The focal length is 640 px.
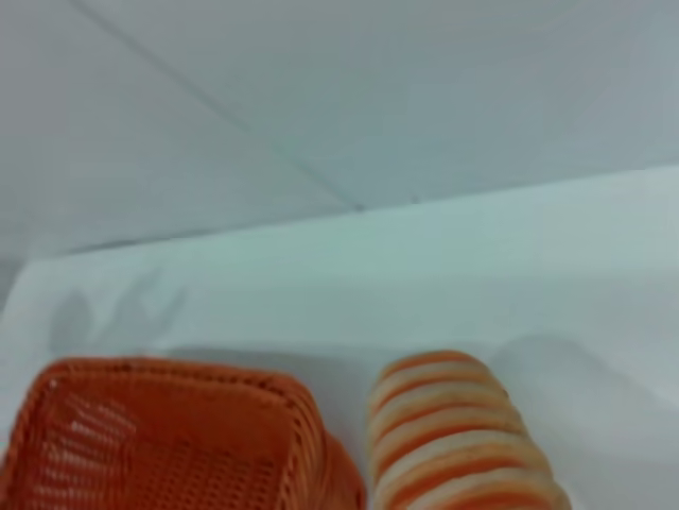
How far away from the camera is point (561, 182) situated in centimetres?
43.6

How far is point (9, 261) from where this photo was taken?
79.2 cm

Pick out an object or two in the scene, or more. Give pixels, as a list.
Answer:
- bread (462,435)

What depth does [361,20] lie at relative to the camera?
0.304 metres

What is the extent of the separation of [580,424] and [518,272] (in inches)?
4.09

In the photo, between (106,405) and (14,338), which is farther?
(14,338)

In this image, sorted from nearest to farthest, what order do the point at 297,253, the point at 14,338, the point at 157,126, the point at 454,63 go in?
the point at 454,63, the point at 157,126, the point at 297,253, the point at 14,338

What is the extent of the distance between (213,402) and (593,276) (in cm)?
25.8

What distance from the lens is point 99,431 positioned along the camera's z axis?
514 mm

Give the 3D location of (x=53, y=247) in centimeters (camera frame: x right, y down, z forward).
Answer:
(-32.4, -1.1, 71.7)

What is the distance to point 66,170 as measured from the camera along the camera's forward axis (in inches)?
20.20

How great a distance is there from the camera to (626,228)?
397mm

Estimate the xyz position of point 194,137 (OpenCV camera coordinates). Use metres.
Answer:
(-0.102, -0.080, 0.434)

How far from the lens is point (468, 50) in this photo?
1.040 feet

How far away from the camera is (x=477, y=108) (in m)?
0.364

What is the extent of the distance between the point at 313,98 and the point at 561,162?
0.540ft

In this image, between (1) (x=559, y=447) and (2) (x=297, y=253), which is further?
(2) (x=297, y=253)

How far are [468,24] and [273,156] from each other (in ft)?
0.612
